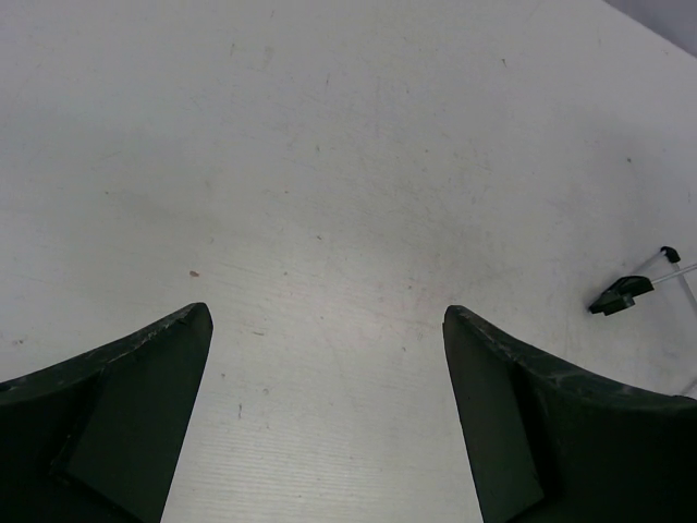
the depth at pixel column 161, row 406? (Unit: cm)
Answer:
11.3cm
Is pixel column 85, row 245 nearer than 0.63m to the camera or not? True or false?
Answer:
True
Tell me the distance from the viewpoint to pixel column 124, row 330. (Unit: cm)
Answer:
30.2cm
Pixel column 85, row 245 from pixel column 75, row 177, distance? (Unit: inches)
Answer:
2.0in
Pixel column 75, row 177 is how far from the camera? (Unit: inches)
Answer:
12.1in
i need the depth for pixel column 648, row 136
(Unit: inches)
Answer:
21.5in
